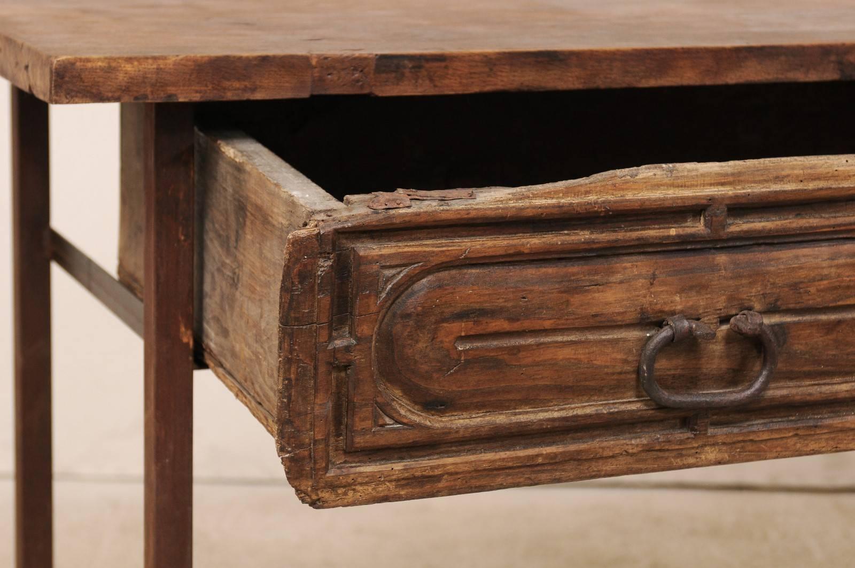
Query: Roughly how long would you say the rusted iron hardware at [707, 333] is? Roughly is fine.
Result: ~0.1 meters
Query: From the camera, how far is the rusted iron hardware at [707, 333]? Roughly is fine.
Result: ~1.4 meters
